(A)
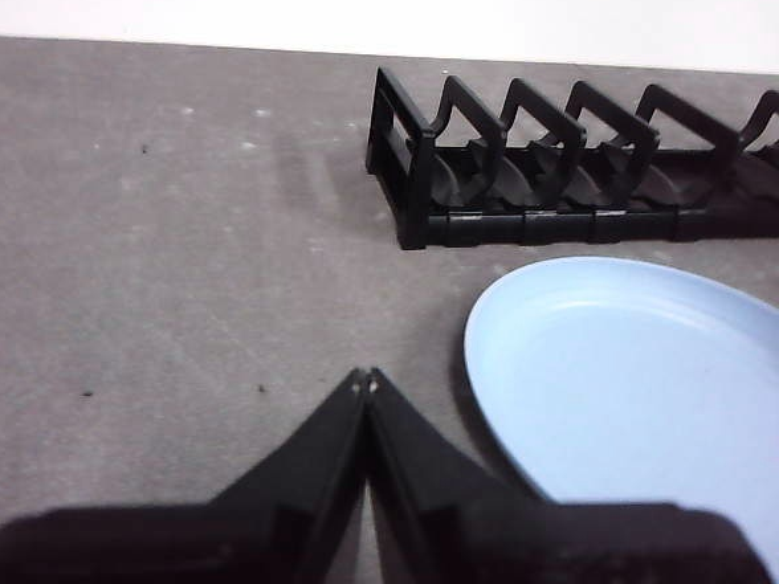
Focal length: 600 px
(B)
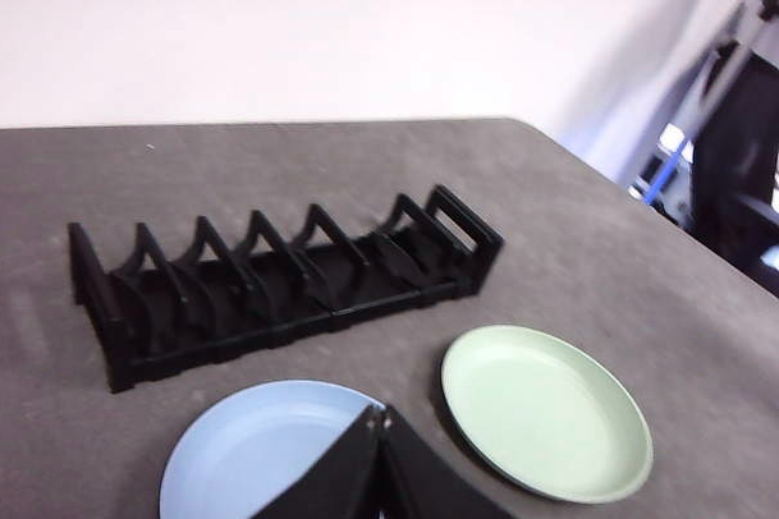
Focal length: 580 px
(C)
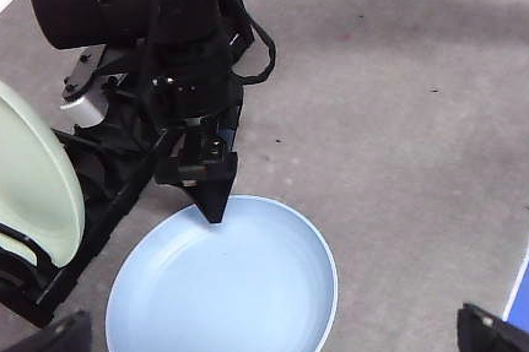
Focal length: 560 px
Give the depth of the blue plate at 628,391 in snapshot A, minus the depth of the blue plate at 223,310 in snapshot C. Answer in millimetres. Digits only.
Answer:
-189
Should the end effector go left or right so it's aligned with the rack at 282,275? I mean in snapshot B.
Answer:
left
